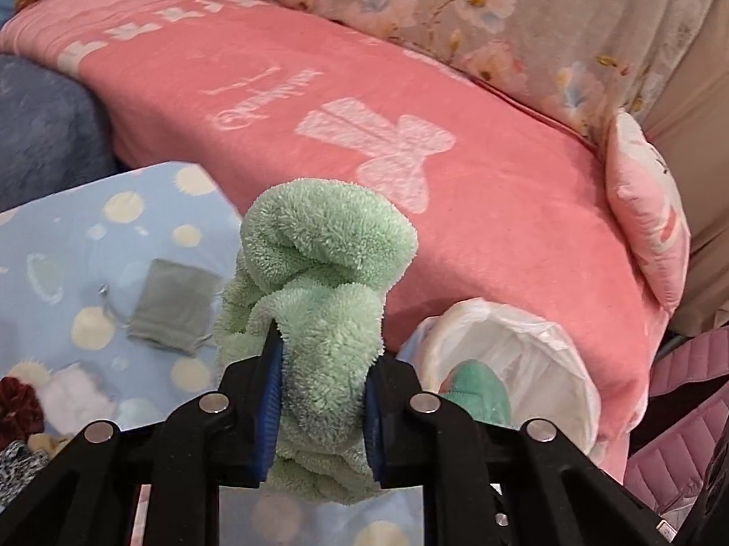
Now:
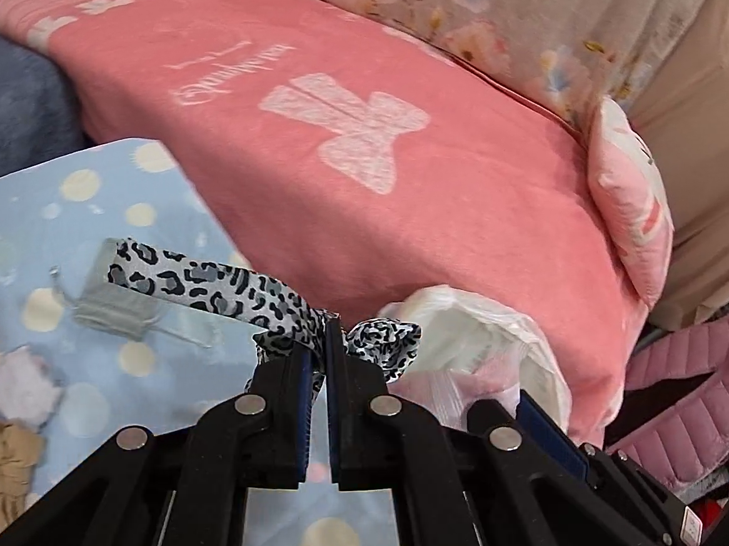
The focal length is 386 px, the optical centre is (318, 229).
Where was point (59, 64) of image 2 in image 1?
[91, 89]
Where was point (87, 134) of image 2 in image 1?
[119, 158]
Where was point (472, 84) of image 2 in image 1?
[492, 103]
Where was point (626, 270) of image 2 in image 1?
[647, 279]
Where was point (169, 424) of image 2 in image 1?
hidden
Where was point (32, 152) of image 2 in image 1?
[66, 175]
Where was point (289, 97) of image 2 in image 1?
[323, 122]
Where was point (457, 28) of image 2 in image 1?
[476, 49]
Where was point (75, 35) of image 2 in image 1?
[106, 60]
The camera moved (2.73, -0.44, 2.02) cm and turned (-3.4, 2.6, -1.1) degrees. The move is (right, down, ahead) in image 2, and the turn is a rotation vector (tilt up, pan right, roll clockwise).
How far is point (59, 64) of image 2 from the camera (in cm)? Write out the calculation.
Same point in image 1: (91, 89)
Lens distortion: too large to triangulate
Estimated depth ≈ 53.3 cm
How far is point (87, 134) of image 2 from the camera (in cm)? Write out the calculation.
Same point in image 1: (119, 158)
Lens distortion: too large to triangulate
Estimated depth ≈ 66.8 cm
